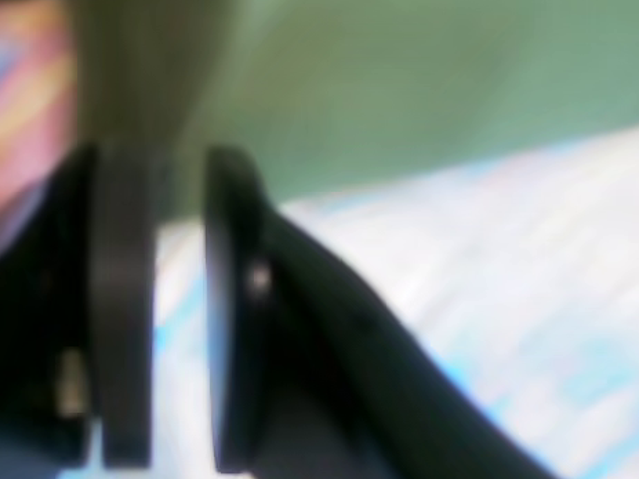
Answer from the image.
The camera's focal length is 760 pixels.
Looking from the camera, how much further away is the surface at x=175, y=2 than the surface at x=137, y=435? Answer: 4.9 cm
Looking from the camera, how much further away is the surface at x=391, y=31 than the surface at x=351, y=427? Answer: 8.2 cm
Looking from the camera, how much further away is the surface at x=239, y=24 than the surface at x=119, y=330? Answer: 5.7 cm
